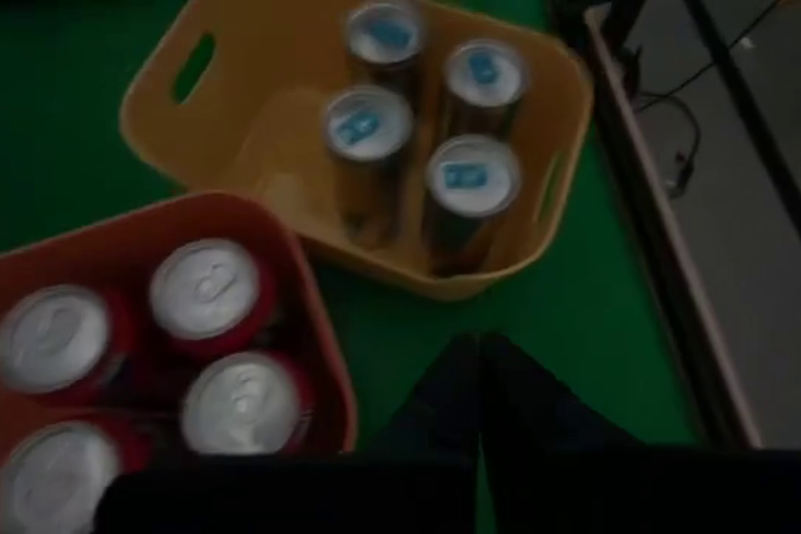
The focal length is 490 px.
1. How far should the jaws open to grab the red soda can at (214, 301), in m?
Just about 0.066 m.
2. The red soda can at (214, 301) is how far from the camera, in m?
Looks like 0.256 m.
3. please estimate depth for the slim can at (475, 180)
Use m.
0.274 m from the camera.
